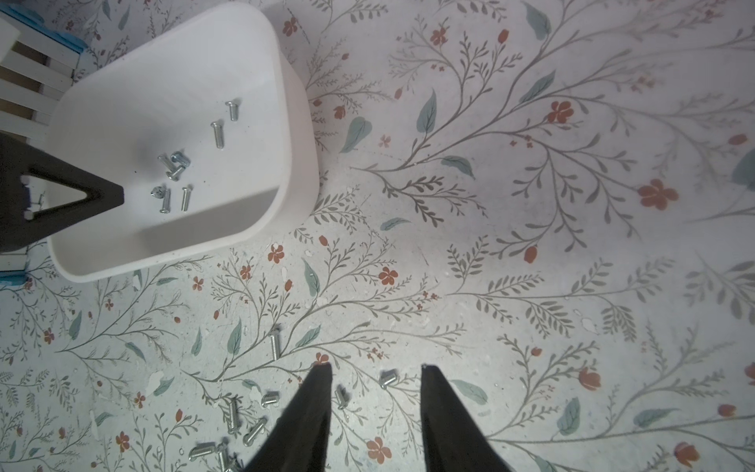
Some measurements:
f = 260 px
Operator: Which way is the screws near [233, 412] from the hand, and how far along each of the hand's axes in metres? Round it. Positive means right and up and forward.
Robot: -0.13, -0.15, +0.08
